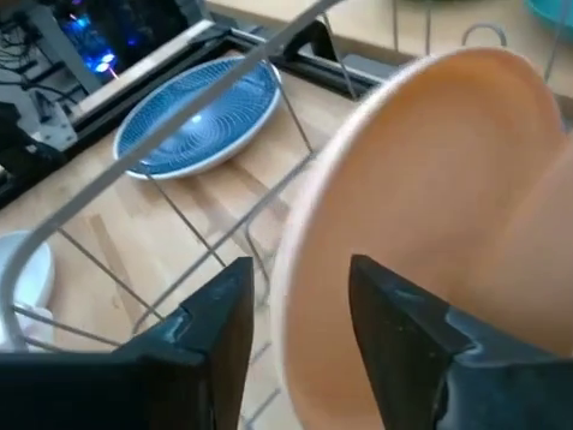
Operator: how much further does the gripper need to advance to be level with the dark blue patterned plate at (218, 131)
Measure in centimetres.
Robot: ~37.6 centimetres
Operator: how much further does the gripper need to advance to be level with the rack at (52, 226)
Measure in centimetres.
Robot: ~11.4 centimetres
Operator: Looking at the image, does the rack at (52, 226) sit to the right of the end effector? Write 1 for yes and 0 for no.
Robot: 0
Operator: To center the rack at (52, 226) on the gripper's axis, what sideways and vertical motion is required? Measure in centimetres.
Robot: left 13.5 centimetres, down 3.1 centimetres
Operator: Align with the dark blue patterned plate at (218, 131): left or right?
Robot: left
